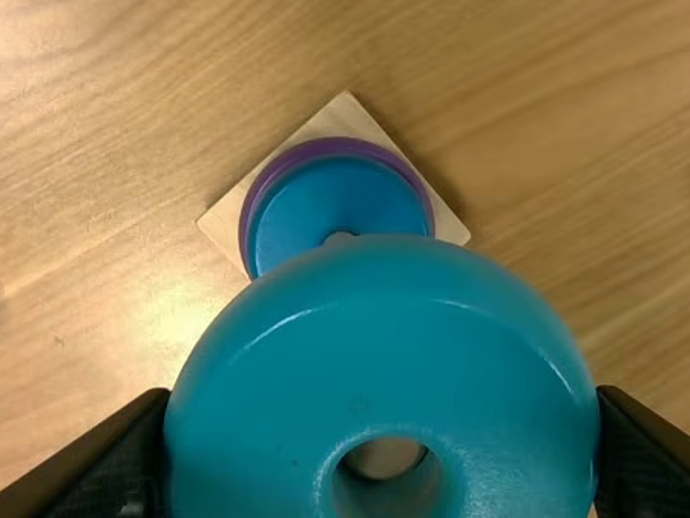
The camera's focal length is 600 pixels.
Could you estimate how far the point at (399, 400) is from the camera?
8.1 centimetres, roughly.
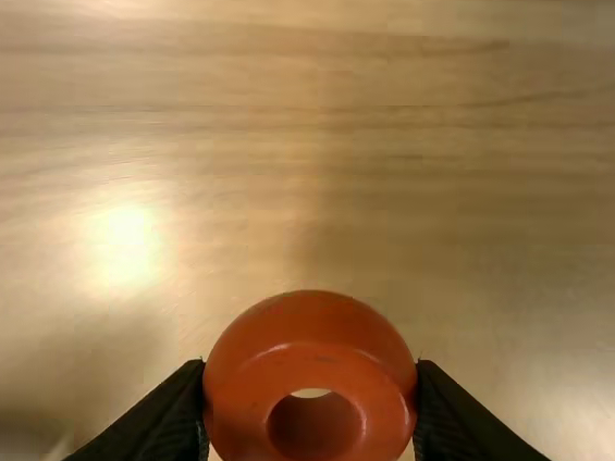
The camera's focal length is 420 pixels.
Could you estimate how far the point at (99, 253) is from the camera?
14.5 centimetres, roughly.
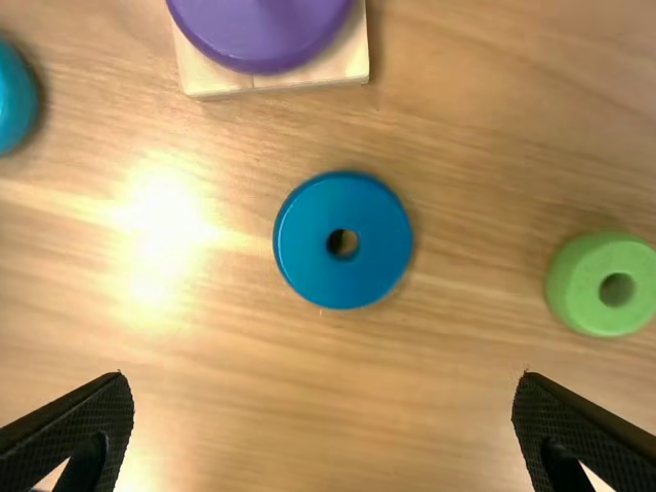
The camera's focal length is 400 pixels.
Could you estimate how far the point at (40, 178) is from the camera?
20.3 centimetres, roughly.
